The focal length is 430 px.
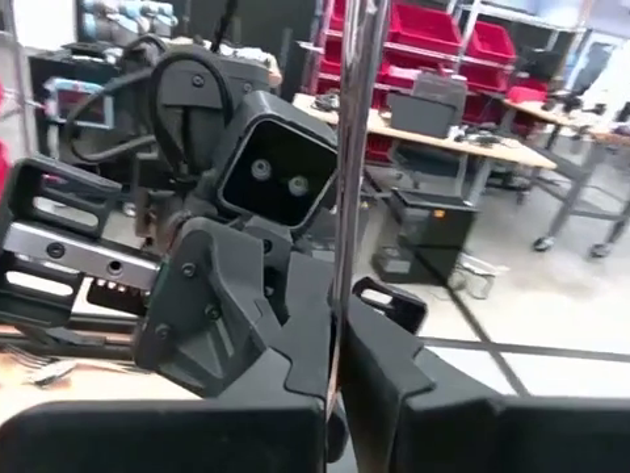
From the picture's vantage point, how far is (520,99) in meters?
3.785

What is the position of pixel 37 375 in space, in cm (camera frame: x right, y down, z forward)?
(-36.8, 18.4, 53.4)

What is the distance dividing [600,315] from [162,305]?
10.611 ft

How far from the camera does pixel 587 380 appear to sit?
2.165 meters

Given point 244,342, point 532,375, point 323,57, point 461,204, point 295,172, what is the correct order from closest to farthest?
point 244,342 < point 295,172 < point 532,375 < point 461,204 < point 323,57

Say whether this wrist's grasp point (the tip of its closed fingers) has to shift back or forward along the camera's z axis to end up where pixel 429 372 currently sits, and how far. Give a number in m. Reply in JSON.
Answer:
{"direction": "back", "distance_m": 0.042}

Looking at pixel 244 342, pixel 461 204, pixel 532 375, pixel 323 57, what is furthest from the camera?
pixel 323 57

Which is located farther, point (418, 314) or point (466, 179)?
point (466, 179)

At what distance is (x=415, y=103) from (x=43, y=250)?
291.7 cm

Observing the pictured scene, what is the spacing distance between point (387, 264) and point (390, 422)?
2.587 metres

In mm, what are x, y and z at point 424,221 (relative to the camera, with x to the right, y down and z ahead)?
(629, -87, 2494)

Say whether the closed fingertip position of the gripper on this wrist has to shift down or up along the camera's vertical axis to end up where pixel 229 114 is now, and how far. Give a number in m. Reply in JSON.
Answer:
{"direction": "up", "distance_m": 0.083}

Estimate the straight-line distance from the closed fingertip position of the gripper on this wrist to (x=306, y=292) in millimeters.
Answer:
60

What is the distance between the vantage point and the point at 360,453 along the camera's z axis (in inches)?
3.06

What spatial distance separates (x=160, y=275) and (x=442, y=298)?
101.63 inches

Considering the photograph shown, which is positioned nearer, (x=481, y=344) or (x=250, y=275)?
(x=250, y=275)

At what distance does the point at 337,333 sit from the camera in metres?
0.088

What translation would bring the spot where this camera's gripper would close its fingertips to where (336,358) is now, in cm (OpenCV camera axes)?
(0.1, 0.6, -2.1)

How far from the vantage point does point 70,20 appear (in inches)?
86.97

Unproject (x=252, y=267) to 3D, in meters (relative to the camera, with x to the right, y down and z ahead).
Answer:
(-0.023, 0.011, 0.157)

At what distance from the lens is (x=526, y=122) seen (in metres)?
3.731

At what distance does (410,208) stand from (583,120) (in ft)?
5.321

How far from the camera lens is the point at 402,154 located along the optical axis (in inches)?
136.18

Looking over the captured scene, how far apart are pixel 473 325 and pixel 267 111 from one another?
2.444 m

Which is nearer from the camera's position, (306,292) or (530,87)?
(306,292)

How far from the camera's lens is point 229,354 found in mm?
140

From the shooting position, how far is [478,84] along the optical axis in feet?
12.684
